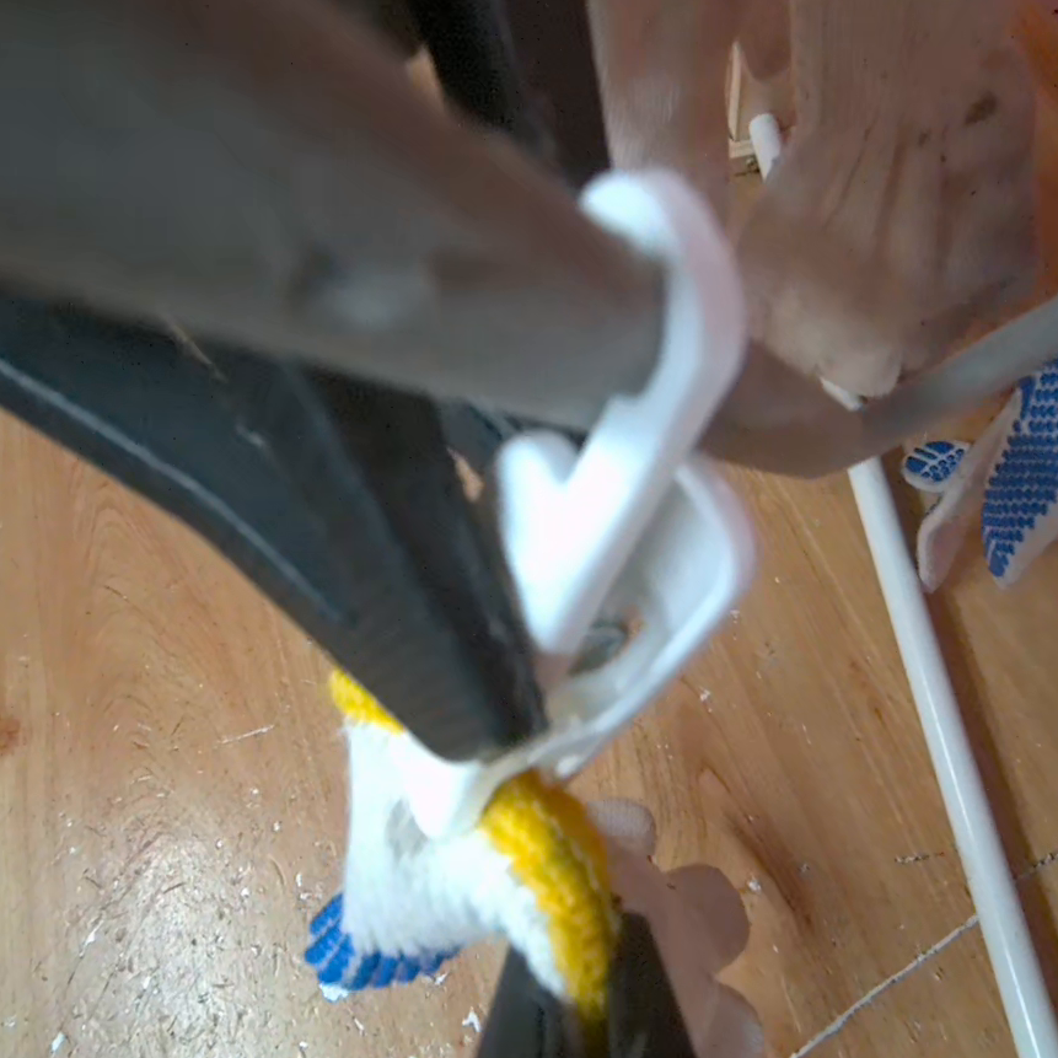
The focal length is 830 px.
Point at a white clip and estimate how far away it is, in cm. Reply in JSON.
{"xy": [627, 538], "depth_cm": 6.6}
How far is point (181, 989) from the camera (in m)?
0.299
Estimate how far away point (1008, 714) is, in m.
0.305
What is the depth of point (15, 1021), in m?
0.301
